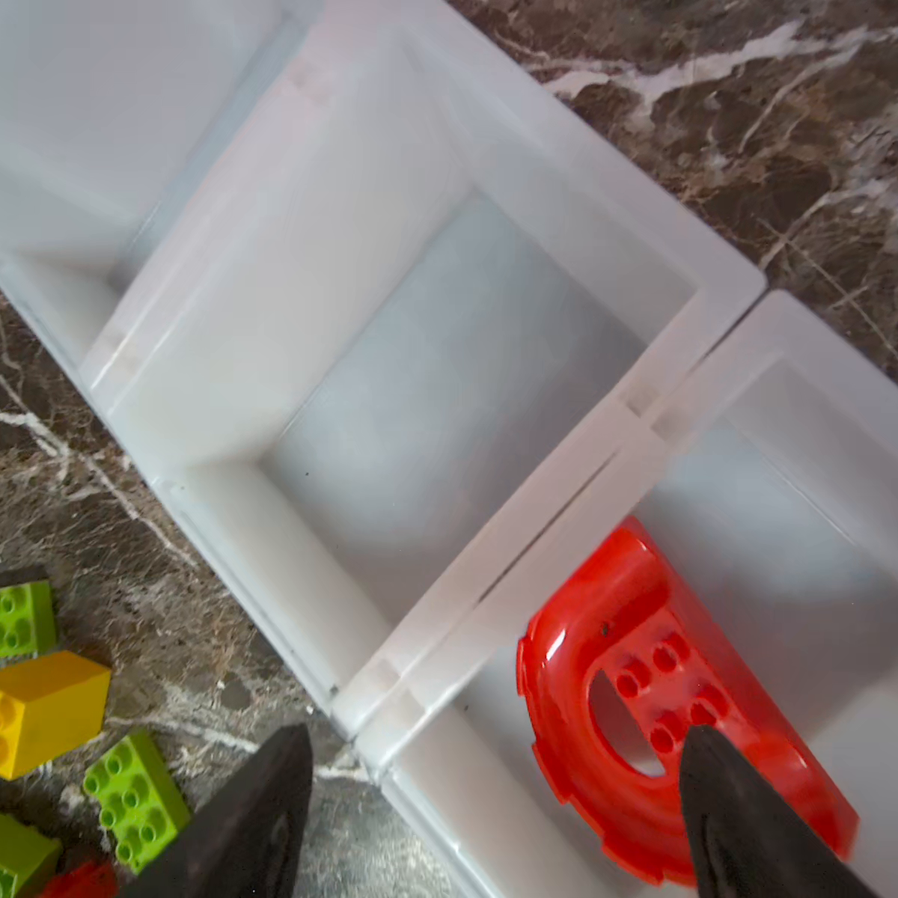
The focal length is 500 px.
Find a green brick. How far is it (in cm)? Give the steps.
Pixel: (144, 815)
Opposite edges: (99, 821), (172, 782)
Apparent size = sqrt((172 - 99)**2 + (821 - 782)**2) = 83 px
Real size ~ 3.6 cm
Depth = focal length * real size / apparent size = 500 * 3.6 / 83 = 21.7 cm
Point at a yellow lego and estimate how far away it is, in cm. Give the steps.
Pixel: (30, 709)
Opposite edges: (14, 664), (49, 759)
Apparent size = sqrt((49 - 14)**2 + (759 - 664)**2) = 101 px
Real size ~ 4.2 cm
Depth = focal length * real size / apparent size = 500 * 4.2 / 101 = 20.8 cm
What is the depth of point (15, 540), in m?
0.26
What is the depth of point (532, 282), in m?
0.19
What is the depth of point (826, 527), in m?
0.17
